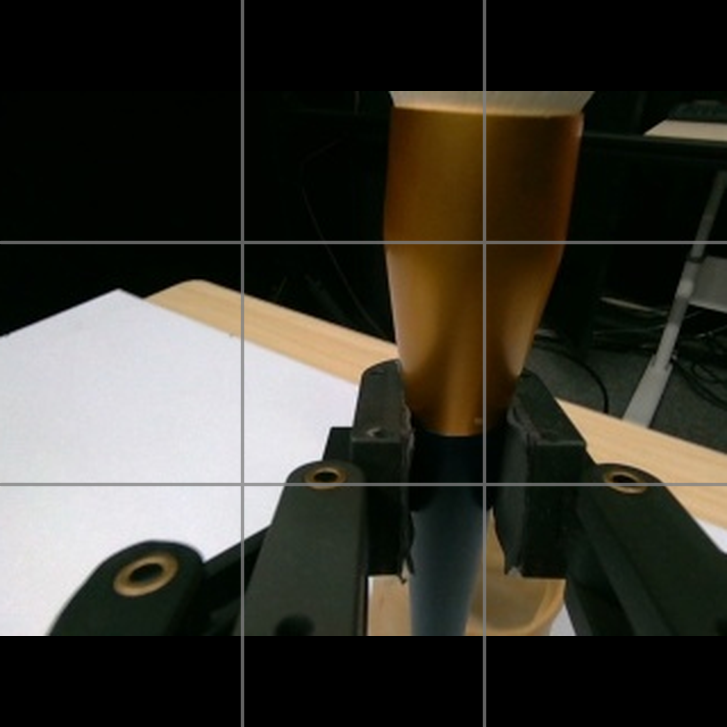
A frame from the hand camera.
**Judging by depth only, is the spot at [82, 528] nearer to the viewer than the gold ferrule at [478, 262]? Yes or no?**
No

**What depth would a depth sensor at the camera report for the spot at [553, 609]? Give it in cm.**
17.4

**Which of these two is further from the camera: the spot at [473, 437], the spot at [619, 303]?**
spot at [619, 303]

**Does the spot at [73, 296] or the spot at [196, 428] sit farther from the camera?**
spot at [73, 296]

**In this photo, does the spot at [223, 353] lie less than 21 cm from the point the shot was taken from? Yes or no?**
No

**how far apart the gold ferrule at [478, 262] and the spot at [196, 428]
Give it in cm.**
36.3

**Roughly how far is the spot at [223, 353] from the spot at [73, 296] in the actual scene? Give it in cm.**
61.5

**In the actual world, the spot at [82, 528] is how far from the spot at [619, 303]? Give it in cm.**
193.1

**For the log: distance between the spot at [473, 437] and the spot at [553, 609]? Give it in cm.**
13.2

